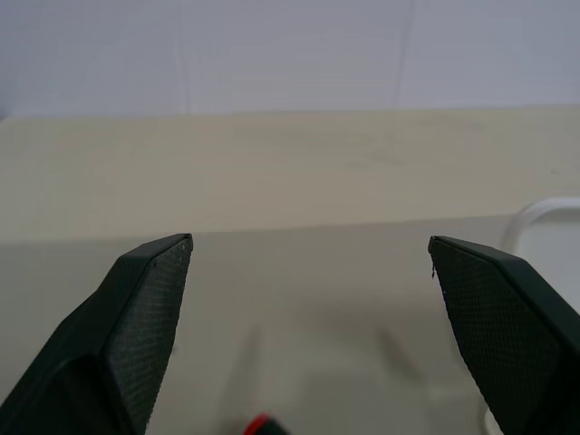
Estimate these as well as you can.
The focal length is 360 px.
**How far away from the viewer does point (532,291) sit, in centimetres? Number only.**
6.7

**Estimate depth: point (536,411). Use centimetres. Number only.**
6.1

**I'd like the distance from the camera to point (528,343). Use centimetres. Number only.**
6.3

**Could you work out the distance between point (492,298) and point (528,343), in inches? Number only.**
0.5

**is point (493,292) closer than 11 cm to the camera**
yep

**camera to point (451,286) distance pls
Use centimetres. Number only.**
9.0

